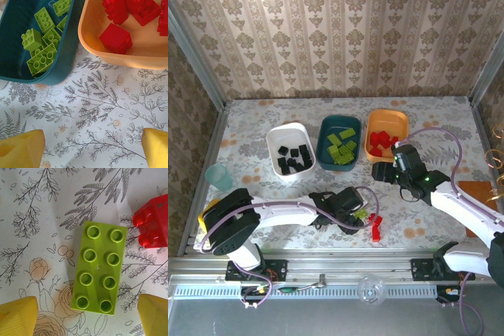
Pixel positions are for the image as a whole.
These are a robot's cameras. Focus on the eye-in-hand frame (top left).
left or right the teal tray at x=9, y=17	left
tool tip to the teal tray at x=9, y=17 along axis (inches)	9.8
